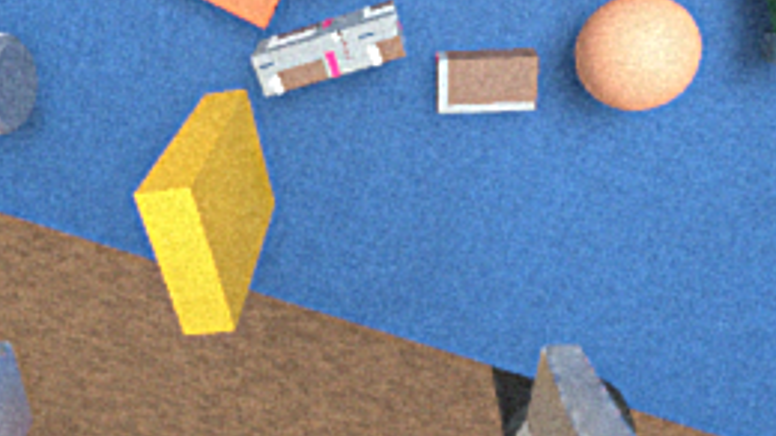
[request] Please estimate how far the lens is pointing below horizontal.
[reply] 58°
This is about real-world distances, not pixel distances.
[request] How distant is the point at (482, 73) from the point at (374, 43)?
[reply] 62 millimeters
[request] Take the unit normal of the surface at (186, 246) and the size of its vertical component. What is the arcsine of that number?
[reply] 89°
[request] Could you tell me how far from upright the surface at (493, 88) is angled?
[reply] 90°
